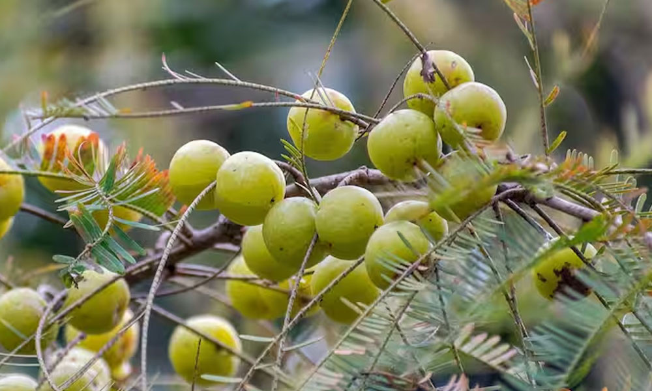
[request] the ripe fruit seen at [403, 144] how wide
[reply] Around 2.9 cm
